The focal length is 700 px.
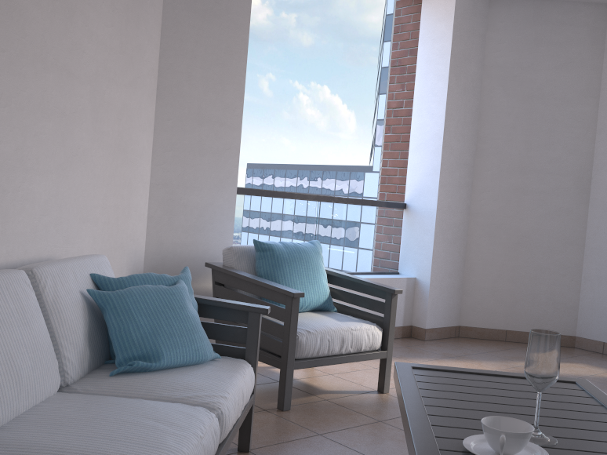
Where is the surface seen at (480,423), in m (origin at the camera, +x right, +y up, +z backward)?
(0.49, -0.54, -1.90)

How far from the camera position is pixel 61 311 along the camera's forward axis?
2258 mm

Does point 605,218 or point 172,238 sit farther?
point 605,218

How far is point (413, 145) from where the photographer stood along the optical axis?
19.0 ft

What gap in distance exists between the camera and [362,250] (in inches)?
219

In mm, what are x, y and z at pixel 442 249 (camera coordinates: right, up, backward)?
(1142, -184, -5660)

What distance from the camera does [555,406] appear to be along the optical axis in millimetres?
2126

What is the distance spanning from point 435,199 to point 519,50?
4.86 ft

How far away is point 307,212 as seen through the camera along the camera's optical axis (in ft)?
16.9

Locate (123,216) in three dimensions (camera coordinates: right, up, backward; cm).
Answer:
(-90, 6, -353)

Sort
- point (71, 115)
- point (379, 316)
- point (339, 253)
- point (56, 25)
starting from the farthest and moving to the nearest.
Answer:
point (339, 253)
point (379, 316)
point (71, 115)
point (56, 25)

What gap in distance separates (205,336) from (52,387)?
65 centimetres

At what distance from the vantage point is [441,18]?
18.4ft

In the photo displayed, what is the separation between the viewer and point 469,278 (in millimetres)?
5875

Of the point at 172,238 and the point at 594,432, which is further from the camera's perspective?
the point at 172,238

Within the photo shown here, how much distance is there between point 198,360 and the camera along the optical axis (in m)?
2.52

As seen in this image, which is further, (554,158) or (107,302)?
(554,158)

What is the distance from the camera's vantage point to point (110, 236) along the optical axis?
337 centimetres

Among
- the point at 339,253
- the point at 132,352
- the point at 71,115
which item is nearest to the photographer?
the point at 132,352

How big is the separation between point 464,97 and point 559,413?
401 cm

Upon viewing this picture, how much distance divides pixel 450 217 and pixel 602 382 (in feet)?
5.79

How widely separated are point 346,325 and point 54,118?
1.83m

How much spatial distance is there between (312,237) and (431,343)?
51.8 inches
